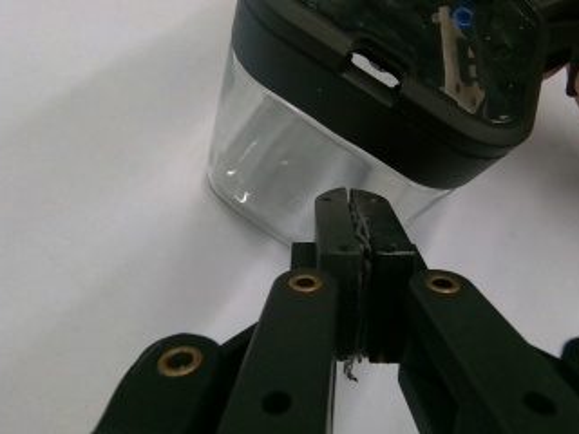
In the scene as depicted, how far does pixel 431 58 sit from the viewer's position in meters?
0.084

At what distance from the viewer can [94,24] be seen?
17.3 centimetres

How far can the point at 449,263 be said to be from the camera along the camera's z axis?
0.168 meters

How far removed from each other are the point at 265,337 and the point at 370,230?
38 millimetres

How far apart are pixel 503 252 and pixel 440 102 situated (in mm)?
129

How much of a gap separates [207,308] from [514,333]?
97 millimetres

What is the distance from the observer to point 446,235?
17.4 centimetres

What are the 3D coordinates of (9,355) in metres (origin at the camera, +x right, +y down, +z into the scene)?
(-0.077, 0.038, 0.112)

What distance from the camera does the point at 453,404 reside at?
0.211ft

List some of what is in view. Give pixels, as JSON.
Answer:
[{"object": "clear wall", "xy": [279, 170]}]

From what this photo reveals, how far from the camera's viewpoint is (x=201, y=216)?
0.146m

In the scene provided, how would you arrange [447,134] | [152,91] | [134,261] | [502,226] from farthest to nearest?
[502,226] → [152,91] → [134,261] → [447,134]

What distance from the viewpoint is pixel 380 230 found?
88 millimetres

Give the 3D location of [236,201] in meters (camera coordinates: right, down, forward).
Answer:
(-0.019, -0.005, 0.140)

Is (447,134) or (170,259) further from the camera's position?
(170,259)

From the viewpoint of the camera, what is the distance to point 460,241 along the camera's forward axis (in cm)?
17.5

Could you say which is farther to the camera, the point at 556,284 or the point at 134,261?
the point at 556,284
